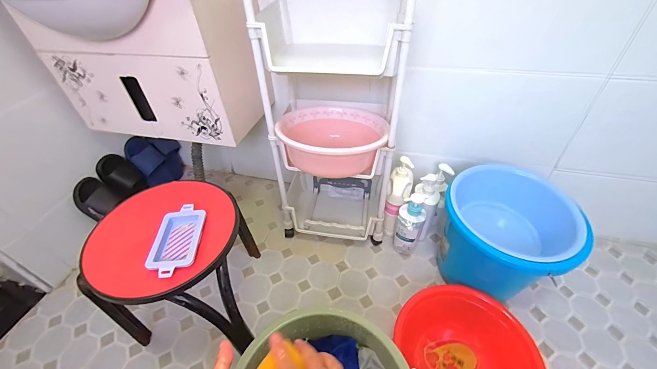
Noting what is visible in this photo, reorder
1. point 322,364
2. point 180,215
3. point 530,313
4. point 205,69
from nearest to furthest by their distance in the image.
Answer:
point 322,364
point 180,215
point 205,69
point 530,313

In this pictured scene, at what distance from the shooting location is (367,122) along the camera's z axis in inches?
34.49

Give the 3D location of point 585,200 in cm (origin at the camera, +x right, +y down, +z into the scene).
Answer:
(81.7, 5.2, 94.5)

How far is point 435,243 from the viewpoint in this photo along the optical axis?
3.455 ft

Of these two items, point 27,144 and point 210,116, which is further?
point 27,144

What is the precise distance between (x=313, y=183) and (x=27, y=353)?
38.05 inches

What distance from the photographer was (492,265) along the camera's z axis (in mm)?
755

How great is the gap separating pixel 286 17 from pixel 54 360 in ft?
3.64

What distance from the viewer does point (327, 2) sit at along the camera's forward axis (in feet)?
2.51

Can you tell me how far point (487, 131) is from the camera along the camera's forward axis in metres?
0.92

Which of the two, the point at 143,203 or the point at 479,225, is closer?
the point at 143,203

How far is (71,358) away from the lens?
0.81 meters

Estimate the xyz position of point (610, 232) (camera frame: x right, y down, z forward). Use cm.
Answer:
(95.4, 16.3, 100.2)

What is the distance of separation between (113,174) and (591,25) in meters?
1.45

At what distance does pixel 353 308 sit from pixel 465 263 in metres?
0.35

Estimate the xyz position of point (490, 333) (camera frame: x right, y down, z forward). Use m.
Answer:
(0.420, 0.387, 0.769)

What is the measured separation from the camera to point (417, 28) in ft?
2.52

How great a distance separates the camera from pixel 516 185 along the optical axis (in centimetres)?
80.4

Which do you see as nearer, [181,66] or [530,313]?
[181,66]

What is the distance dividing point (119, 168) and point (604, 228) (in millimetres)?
1695

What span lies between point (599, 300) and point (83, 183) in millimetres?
1649

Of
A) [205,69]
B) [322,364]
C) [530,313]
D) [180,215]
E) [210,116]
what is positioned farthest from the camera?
[530,313]

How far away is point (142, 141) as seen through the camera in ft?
3.78
